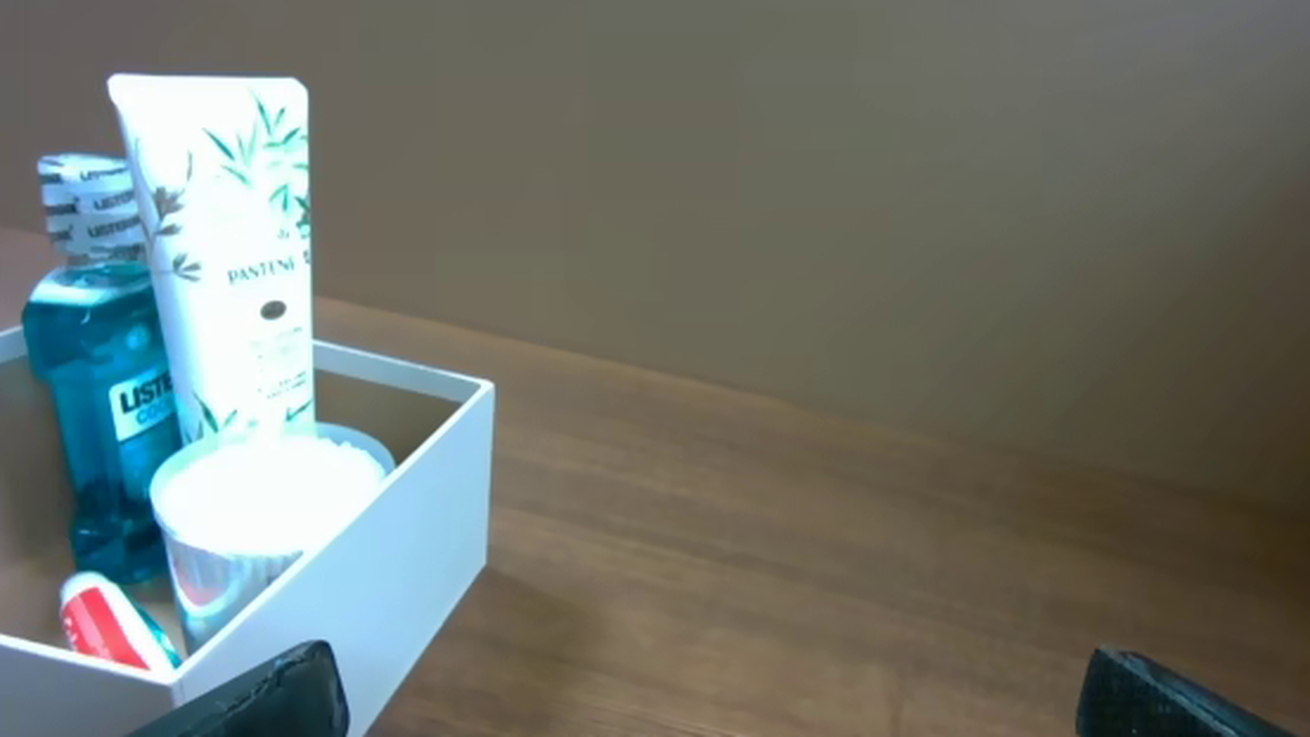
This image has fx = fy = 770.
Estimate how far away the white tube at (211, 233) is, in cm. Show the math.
Real span ≈ 13.1 cm
Endpoints: (208, 79), (217, 432)
Apparent span = √((217 - 208)² + (432 - 79)²) = 353 px
Distance from the camera = focal length × real span / apparent span = 770 × 13.1 / 353 = 28.6 cm
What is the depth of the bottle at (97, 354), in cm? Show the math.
Real span ≈ 16.8 cm
Endpoints: (60, 154), (139, 581)
Apparent span = √((139 - 60)² + (581 - 154)²) = 434 px
Distance from the camera = focal length × real span / apparent span = 770 × 16.8 / 434 = 29.8 cm
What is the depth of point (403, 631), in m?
0.30
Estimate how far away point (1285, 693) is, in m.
0.41
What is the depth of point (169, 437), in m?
0.32
